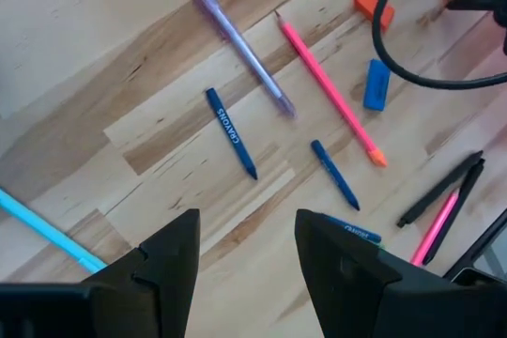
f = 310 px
Prompt: What up/down adjustment of the end effector, in its own frame, centers it on the purple pen near 246,56?
Response: up by 0.059 metres

Prompt: how much left or right till im lined up with the light blue pen near 26,221
Response: left by 0.155 metres

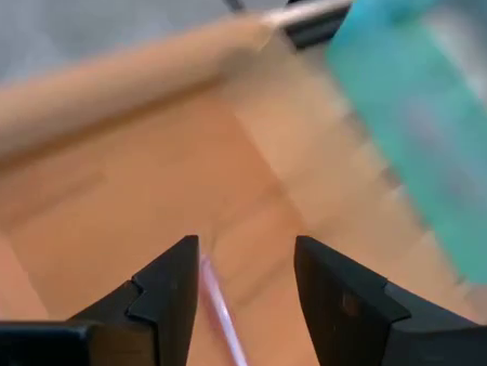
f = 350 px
Prompt: What up/down adjustment of the end effector, in its own frame, centers it on the thin lilac-pink stick near 221,309?
Response: down by 0.083 metres

Prompt: how much left or right till im lined up with the thin lilac-pink stick near 221,309
Response: left by 0.010 metres

